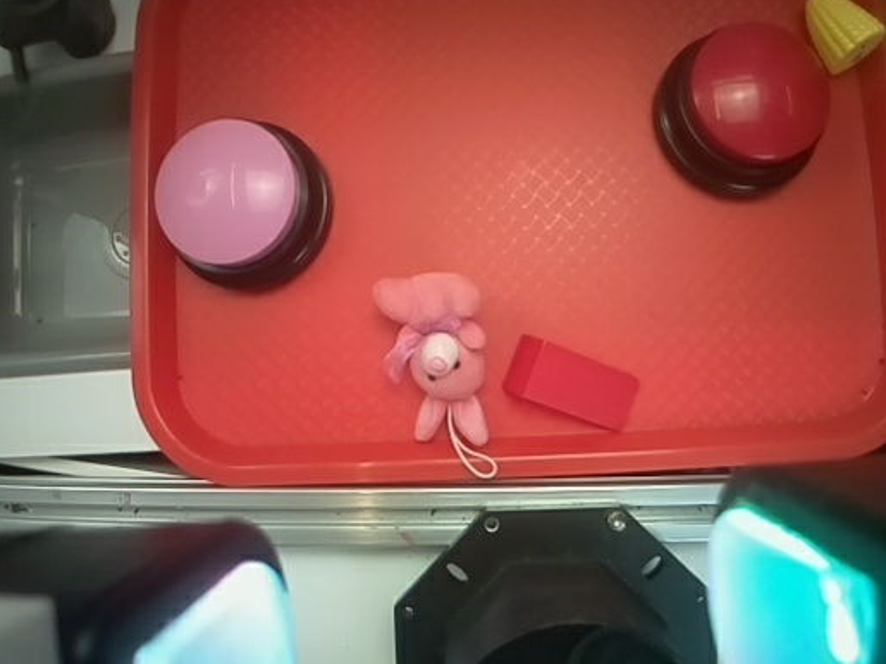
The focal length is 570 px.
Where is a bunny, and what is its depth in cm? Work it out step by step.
Position in the image: (436, 353)
Edges: (423, 273), (445, 418)
Size in pixels = √((445 - 423)² + (418 - 273)²) = 147 px
Actual size ≈ 7.2 cm
Depth = focal length · actual size / size in pixels = 570 · 7.2 / 147 = 27.9 cm
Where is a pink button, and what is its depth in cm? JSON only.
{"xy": [234, 196], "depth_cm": 25.8}
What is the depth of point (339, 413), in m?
0.288
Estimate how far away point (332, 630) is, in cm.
28.3
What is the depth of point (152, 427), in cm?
28.0
